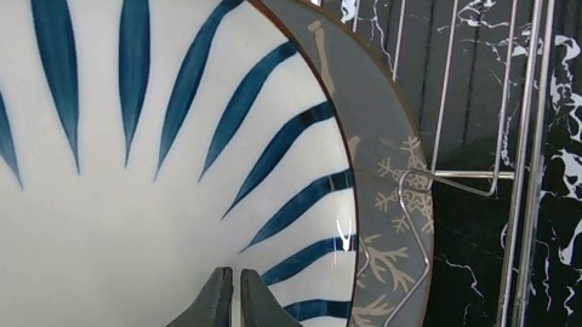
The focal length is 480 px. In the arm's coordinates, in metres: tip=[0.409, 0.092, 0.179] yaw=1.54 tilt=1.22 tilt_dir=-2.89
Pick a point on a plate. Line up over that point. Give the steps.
Plate: pixel (376, 121)
Going straight down, the gripper lands at: (283, 287)
Gap right in the picture ~ 0.017 m
Gap up in the picture ~ 0.084 m
Picture right, in the arm's axes = (cos(yaw), sin(yaw)) = (cos(1.54), sin(1.54)) = (0.031, 1.000)
Picture up, in the arm's axes = (-sin(yaw), cos(yaw)) = (-1.000, 0.031)
Move = gap right * picture right + gap up * picture up = 0.017 * (0.031, 1.000) + 0.084 * (-1.000, 0.031) = (-0.083, 0.020) m
New position = tip + move = (0.409, 0.092) + (-0.083, 0.020) = (0.326, 0.112) m
Length of the move = sqrt((-0.083)**2 + 0.020**2) = 0.085 m
Lined up already (within 0.02 m)? 0.085 >= 0.02, so no
